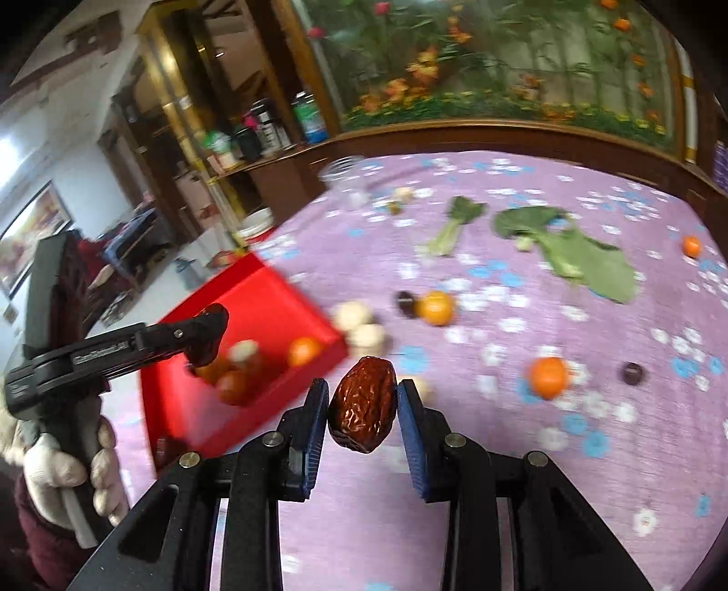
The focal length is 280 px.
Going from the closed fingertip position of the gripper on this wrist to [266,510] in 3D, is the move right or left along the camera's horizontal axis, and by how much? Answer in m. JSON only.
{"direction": "left", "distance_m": 0.023}

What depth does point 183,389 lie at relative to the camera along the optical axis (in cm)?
28.0

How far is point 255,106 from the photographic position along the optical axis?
1380 mm

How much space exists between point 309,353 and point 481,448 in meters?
0.19

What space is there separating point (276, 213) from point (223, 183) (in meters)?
0.60

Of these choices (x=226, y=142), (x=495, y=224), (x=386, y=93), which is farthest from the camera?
(x=226, y=142)

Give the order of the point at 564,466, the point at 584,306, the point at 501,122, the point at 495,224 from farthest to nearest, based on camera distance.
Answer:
the point at 501,122 > the point at 495,224 > the point at 584,306 > the point at 564,466

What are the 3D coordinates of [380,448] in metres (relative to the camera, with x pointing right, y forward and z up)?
(0.015, 0.193, -0.102)

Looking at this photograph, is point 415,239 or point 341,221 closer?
point 415,239

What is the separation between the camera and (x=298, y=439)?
0.259 ft

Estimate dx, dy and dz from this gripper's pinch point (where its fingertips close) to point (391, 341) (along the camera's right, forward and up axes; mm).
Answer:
(29, 131, 11)

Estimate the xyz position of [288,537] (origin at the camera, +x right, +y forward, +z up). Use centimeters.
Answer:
(-5.3, 15.4, -16.7)

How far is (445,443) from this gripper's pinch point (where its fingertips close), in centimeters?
5.9

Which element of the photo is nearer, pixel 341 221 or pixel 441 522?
pixel 441 522

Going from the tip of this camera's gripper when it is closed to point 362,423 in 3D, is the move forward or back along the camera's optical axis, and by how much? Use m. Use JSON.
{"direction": "back", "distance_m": 0.029}

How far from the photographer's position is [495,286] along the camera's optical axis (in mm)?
265

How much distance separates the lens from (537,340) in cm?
20.8

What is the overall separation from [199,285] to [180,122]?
1.38m

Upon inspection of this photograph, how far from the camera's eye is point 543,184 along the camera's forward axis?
388 mm

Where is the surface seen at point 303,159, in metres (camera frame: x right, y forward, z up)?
(-0.305, 1.339, 0.840)

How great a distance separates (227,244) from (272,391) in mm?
2455

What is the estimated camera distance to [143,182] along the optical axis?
3.04m

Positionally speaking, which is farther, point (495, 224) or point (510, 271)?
point (495, 224)

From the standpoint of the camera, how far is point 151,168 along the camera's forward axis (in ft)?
7.94

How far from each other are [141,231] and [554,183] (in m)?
3.94

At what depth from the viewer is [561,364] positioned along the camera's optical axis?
0.544ft

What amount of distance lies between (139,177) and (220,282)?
4.68 meters
